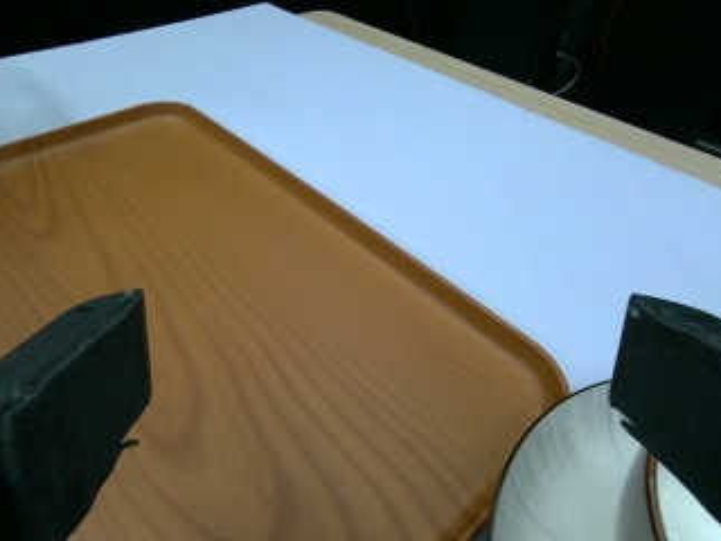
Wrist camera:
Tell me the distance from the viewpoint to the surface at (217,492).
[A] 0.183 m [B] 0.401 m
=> A
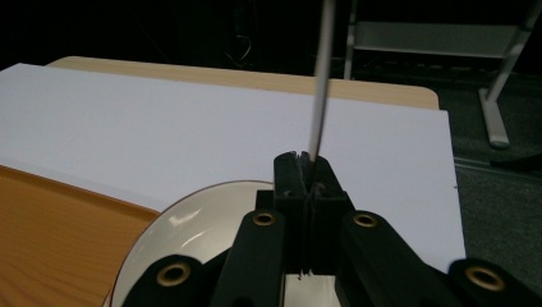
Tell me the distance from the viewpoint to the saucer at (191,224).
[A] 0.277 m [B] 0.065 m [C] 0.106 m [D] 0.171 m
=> D
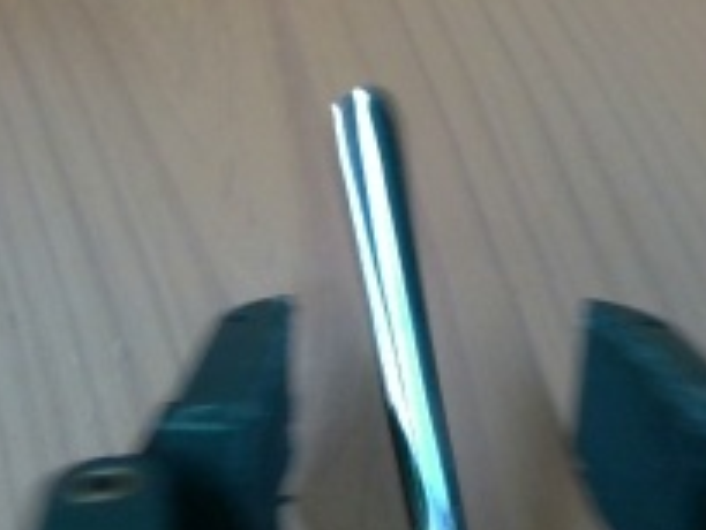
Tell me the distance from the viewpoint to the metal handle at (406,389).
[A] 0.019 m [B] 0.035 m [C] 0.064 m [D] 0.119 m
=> D
